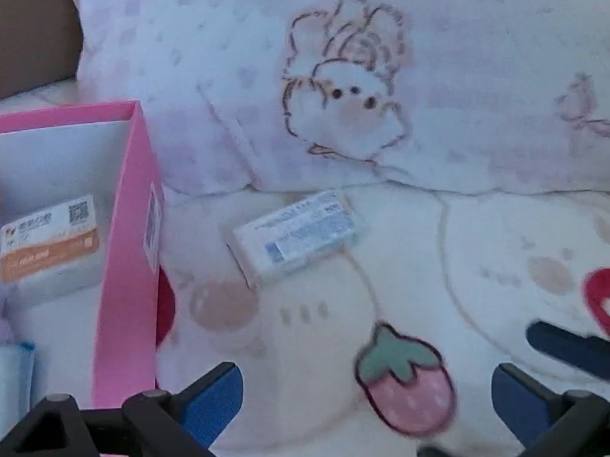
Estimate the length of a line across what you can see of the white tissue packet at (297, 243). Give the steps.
True span ≈ 4.4 cm
Endpoints: (282, 208), (306, 264)
Span in pixels = √((306 - 282)² + (264 - 208)²) = 61 px
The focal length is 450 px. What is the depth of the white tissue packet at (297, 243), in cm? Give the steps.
Distance from the camera = focal length · true span / span in pixels = 450 · 4.4 / 61 = 32.5 cm
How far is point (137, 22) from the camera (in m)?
0.246
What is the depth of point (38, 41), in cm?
27.6
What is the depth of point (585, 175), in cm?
38.1
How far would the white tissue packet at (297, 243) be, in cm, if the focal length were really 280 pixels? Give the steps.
Distance from the camera = focal length · true span / span in pixels = 280 · 4.4 / 61 = 20.2 cm
